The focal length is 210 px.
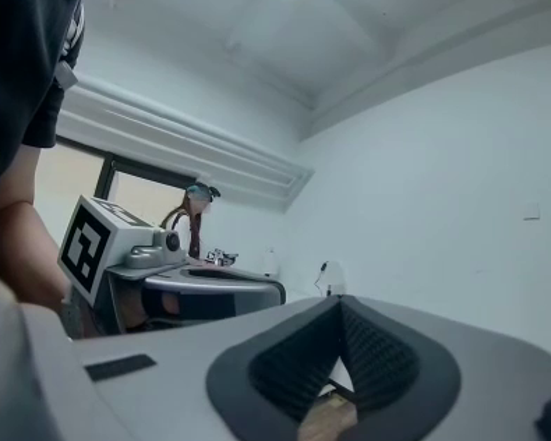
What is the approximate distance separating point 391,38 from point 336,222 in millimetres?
2210

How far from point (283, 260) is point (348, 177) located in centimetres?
125.9

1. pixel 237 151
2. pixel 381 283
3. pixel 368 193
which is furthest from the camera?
pixel 237 151

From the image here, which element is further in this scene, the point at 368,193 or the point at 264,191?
the point at 264,191

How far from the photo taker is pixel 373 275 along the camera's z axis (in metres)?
1.461

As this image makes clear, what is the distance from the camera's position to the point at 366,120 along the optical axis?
174.4 cm

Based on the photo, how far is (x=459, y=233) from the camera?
940mm

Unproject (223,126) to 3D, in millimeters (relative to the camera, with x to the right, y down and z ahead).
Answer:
(-613, -1025, 2270)

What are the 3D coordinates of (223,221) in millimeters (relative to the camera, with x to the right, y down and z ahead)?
(-583, 12, 2456)

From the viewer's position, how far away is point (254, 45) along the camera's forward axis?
210.5cm

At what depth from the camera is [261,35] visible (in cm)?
196.2

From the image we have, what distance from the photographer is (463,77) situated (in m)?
0.903

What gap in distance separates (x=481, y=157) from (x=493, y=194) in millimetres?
257

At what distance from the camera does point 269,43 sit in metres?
2.057

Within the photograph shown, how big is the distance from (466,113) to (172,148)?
264.8 cm

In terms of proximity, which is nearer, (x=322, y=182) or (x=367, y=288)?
(x=367, y=288)

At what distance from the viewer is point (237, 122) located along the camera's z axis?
2.342 meters

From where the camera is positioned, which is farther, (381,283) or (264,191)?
(264,191)

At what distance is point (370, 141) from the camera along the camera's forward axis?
166.8cm

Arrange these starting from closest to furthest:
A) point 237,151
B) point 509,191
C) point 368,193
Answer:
point 509,191 → point 368,193 → point 237,151

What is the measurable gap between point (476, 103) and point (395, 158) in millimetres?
735

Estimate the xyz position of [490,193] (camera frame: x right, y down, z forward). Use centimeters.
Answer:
(119.7, -12.2, 78.7)

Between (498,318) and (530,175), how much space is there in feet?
2.707
